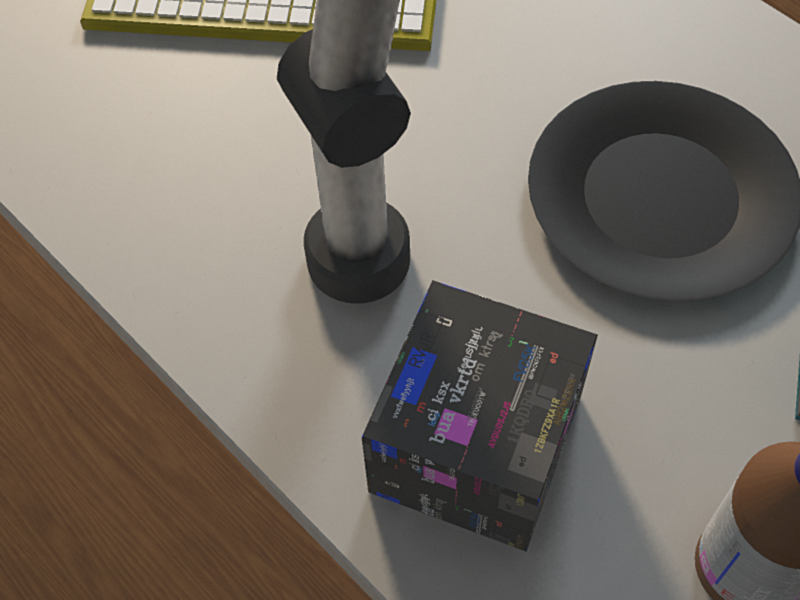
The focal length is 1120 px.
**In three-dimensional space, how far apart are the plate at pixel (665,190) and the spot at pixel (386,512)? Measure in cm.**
33.4 centimeters

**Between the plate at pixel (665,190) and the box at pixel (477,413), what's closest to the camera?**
the box

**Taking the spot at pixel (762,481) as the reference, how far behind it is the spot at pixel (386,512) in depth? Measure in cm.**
13.5 centimeters

